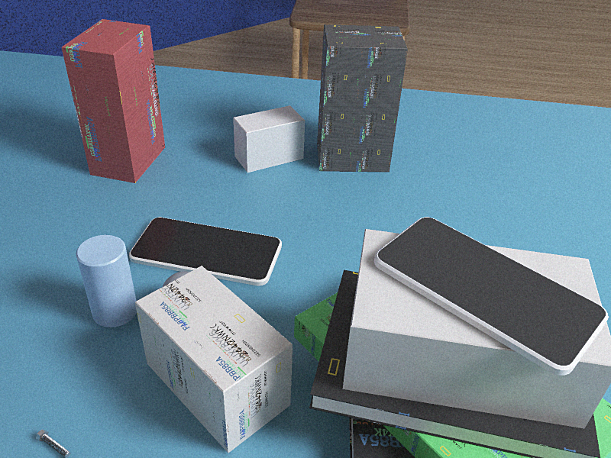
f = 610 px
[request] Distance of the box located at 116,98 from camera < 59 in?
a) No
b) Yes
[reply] b) Yes
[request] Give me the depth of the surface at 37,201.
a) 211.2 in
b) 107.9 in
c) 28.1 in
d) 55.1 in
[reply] c) 28.1 in
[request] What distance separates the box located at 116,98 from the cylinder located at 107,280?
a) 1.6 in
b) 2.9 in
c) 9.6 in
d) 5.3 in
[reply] c) 9.6 in
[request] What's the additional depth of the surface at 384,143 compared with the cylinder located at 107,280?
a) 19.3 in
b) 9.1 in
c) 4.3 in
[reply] b) 9.1 in
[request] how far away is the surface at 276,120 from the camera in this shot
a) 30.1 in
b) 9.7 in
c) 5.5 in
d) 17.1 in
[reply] a) 30.1 in
